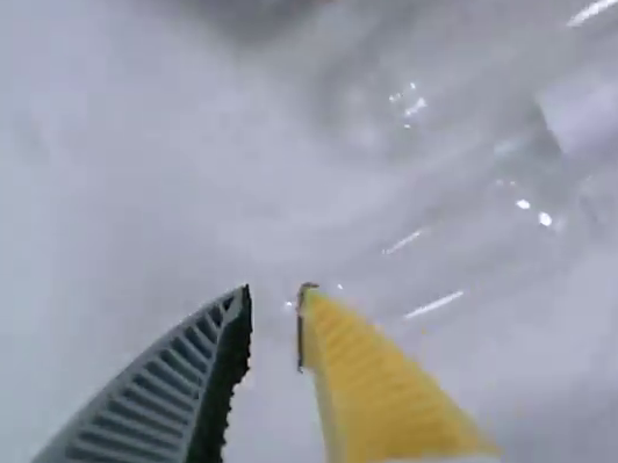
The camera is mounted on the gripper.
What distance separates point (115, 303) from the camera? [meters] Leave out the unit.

0.240

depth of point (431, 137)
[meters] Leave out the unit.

0.186

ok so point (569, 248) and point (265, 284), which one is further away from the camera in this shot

point (265, 284)

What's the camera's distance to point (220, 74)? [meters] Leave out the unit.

0.202

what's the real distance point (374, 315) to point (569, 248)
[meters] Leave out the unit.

0.073

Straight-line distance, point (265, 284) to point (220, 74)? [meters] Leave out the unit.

0.086

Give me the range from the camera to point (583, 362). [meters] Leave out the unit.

0.191

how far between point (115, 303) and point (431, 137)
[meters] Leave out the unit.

0.158

